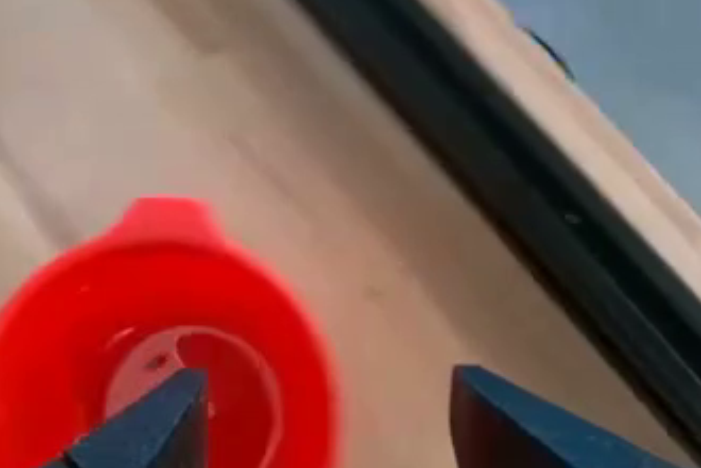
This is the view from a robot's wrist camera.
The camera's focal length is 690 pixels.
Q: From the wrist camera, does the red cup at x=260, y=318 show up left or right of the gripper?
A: left
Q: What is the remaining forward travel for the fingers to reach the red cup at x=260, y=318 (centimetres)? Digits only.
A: 4.0
